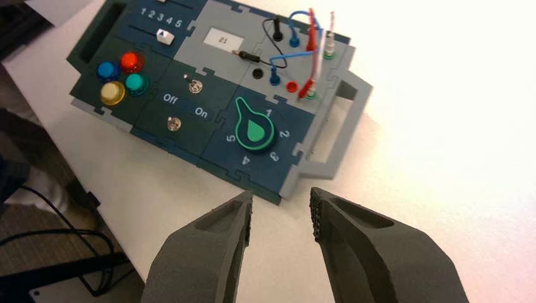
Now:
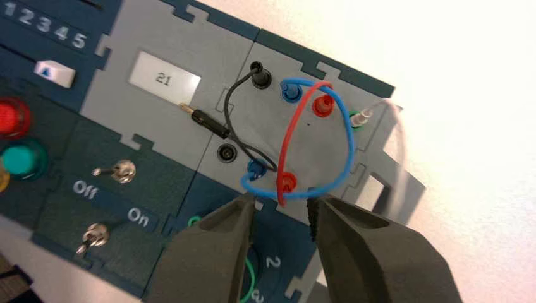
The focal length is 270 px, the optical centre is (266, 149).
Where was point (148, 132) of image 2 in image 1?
[212, 66]
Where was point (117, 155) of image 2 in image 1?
[192, 78]
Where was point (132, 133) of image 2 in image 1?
[202, 67]
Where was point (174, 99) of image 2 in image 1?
[228, 49]
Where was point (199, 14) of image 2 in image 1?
[245, 9]
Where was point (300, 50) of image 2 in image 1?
[299, 23]
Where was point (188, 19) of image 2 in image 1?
[239, 11]
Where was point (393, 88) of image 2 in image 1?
[349, 38]
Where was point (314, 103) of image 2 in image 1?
[306, 46]
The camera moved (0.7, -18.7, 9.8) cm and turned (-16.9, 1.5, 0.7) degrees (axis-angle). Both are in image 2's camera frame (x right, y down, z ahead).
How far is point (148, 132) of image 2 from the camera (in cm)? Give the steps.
Match in image 1: (212, 66)
Lens distortion: small
Corrected for the turn = (212, 66) rotated by (16.9, -1.5, -0.7) degrees = (194, -33)
Disparity in y = -33 - 132 = -165 px
Pixels from centre = -33 - 149 = -182 px
Depth = (focal length * move down - pixels from centre * move ahead) / disparity = (270 * (-18.7) - (-182) * 9.8) / (-165) = (-5049 - (-1783.6)) / (-165) = -3265.4 / (-165) = 19.8 cm
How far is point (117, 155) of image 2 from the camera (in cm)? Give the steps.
Match in image 1: (192, 78)
Lens distortion: small
Corrected for the turn = (192, 78) rotated by (16.9, -1.5, -0.7) degrees = (172, -17)
Disparity in y = -17 - 155 = -172 px
Pixels from centre = -17 - 149 = -166 px
Depth = (focal length * move down - pixels from centre * move ahead) / disparity = (270 * (-18.7) - (-166) * 9.8) / (-172) = (-5049 - (-1626.8)) / (-172) = -3422.2 / (-172) = 19.9 cm
